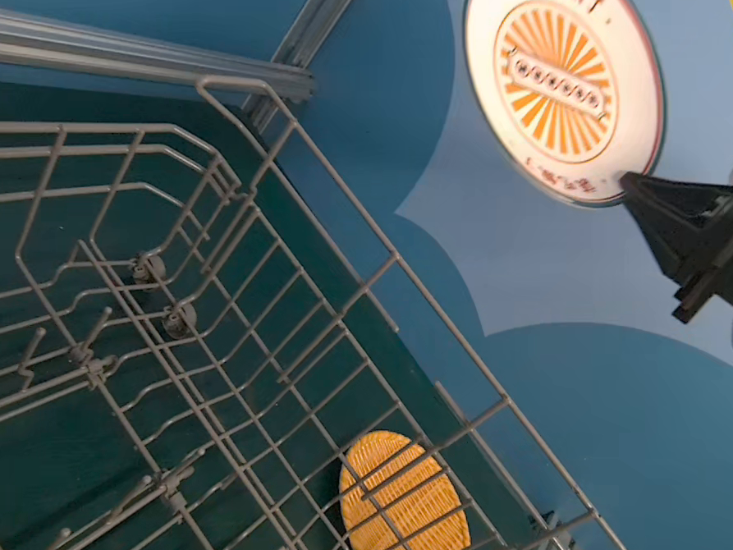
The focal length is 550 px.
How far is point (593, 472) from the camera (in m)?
0.761
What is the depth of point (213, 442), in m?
0.460
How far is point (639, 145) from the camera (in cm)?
42.9
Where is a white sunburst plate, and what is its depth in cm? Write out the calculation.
Location: (560, 54)
Endpoints: (485, 114), (644, 28)
Apparent span = √((644 − 485)² + (114 − 28)²) = 181 px
Real span ≈ 13.8 cm
Depth = focal length × real span / apparent span = 550 × 13.8 / 181 = 41.9 cm
